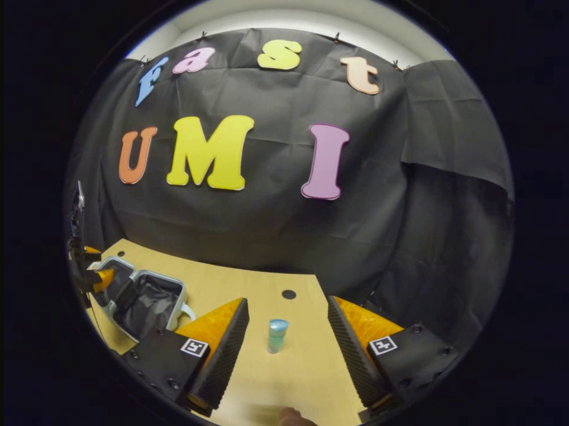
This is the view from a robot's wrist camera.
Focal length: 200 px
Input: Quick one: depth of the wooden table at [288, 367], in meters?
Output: About 0.339 m.
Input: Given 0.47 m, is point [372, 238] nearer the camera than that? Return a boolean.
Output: False
